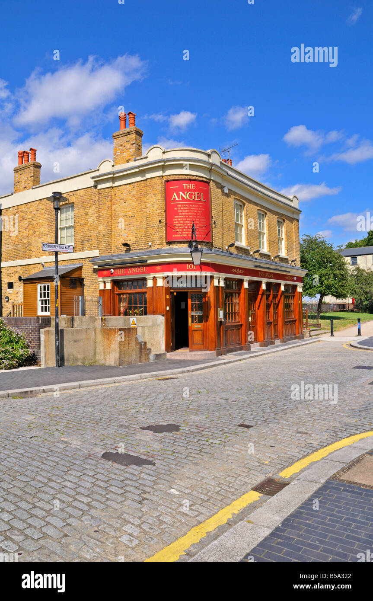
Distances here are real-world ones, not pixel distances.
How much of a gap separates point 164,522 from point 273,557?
3.45ft

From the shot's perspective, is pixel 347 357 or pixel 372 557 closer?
pixel 372 557

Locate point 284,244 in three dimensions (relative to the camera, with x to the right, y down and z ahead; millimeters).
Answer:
(5970, -3394, 24188)

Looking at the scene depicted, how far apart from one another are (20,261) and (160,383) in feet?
50.5

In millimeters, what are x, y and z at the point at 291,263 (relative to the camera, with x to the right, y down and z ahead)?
(6616, -2345, 24828)

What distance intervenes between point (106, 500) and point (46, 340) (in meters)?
10.1

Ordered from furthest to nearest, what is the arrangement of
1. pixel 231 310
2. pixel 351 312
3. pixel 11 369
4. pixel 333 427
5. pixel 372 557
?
pixel 351 312, pixel 231 310, pixel 11 369, pixel 333 427, pixel 372 557

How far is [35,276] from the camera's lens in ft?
65.0

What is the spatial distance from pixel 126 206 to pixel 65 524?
15.6 metres

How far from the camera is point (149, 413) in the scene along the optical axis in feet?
24.3

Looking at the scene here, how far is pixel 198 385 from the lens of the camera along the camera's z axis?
33.9 feet

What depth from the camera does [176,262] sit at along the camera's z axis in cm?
1603

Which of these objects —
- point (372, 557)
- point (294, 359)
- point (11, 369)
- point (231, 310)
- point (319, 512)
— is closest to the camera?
point (372, 557)

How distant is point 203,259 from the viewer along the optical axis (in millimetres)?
16141

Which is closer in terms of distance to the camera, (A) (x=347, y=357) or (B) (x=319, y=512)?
(B) (x=319, y=512)

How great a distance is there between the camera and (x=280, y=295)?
23.5 metres

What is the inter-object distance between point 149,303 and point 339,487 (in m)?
13.0

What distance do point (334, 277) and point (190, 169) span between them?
105 ft

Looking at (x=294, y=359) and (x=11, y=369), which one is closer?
(x=11, y=369)

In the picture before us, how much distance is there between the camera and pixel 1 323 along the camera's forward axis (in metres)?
13.8

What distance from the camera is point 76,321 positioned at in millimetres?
15367

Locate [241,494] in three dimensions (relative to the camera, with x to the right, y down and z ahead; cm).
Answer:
(57, 202, 413)

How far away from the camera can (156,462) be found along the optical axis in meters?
4.98
